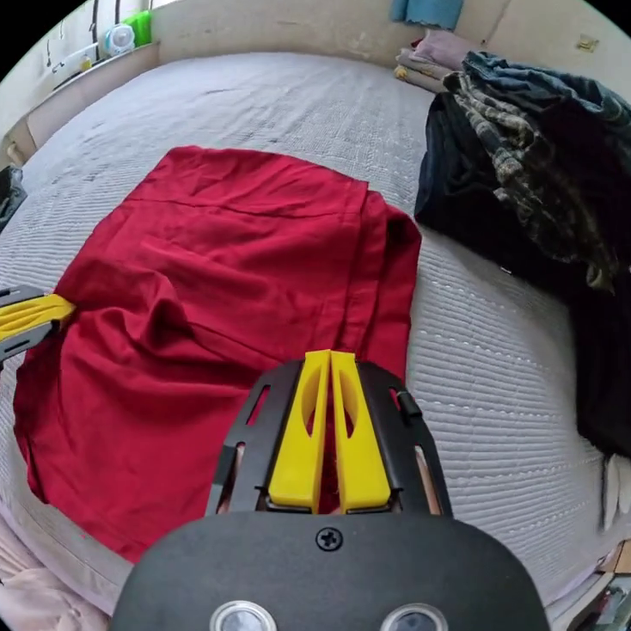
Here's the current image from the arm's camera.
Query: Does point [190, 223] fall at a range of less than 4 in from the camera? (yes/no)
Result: no
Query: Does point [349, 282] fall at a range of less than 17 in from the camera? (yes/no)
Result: yes
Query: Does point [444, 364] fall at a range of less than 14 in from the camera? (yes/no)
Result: yes
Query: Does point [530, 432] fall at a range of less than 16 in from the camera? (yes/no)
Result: yes
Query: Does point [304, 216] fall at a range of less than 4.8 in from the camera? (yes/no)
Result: no
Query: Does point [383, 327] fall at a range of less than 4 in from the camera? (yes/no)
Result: no
